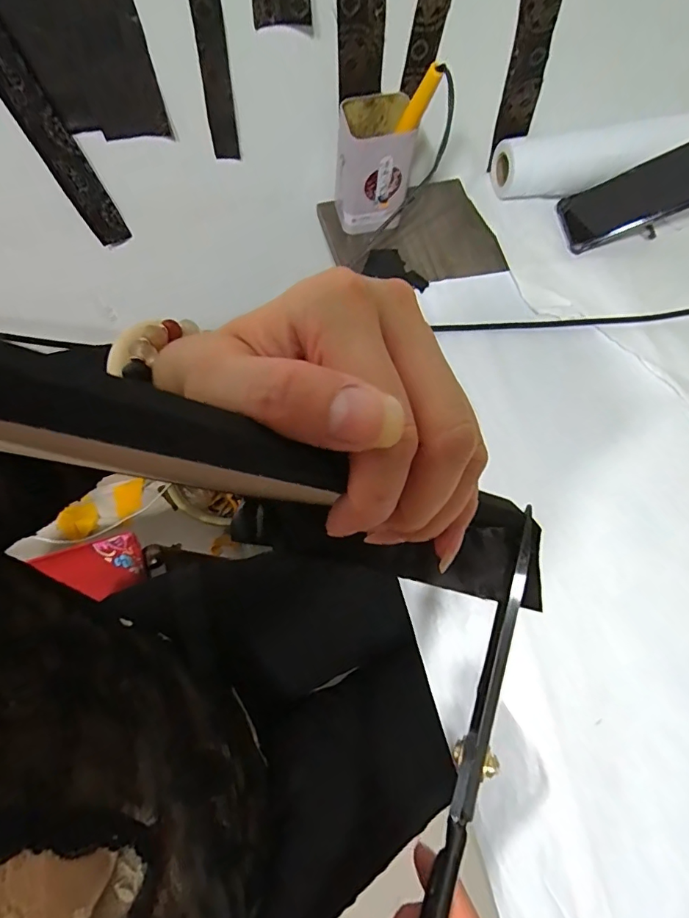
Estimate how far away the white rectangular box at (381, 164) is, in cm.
50.1
